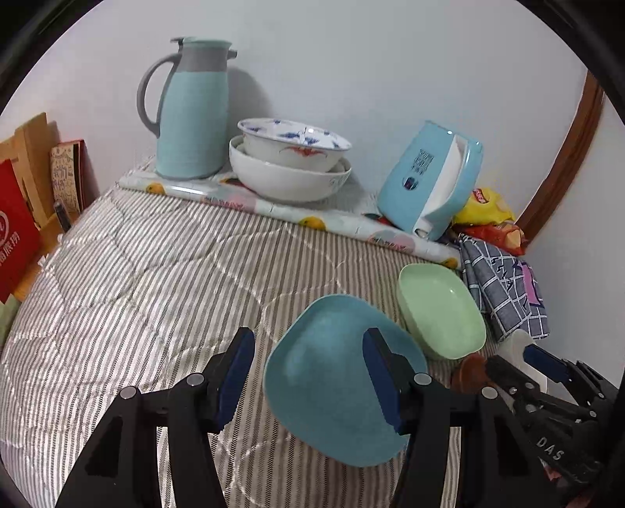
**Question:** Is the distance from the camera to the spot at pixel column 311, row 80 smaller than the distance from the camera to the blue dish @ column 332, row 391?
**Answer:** No.

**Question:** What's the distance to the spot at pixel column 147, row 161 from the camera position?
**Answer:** 36.2 centimetres.

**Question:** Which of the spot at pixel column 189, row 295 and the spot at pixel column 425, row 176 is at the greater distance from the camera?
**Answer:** The spot at pixel column 425, row 176.

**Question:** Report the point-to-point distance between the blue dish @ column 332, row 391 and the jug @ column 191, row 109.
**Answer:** 39.7 centimetres.

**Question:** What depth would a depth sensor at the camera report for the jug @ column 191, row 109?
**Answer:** 26.2 centimetres.

